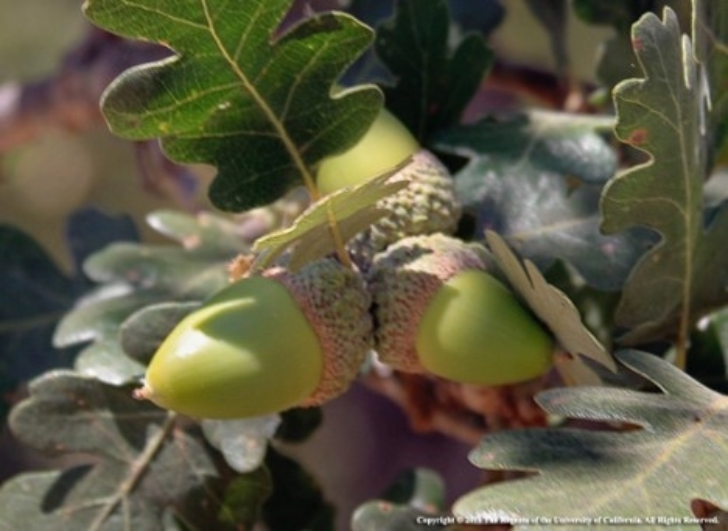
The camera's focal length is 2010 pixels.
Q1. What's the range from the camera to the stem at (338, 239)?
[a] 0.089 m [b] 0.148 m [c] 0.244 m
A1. [c] 0.244 m

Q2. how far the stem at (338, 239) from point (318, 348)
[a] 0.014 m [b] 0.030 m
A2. [a] 0.014 m

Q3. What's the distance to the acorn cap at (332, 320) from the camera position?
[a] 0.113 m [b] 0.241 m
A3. [b] 0.241 m

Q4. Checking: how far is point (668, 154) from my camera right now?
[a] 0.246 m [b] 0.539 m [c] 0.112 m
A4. [a] 0.246 m

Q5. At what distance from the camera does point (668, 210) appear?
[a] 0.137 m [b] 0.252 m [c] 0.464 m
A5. [b] 0.252 m

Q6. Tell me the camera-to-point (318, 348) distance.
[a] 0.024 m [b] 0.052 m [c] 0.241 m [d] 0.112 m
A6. [c] 0.241 m

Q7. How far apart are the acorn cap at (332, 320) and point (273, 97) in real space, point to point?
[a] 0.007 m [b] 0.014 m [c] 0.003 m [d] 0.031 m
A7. [d] 0.031 m

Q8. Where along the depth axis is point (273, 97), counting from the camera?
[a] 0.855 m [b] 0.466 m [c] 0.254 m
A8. [c] 0.254 m

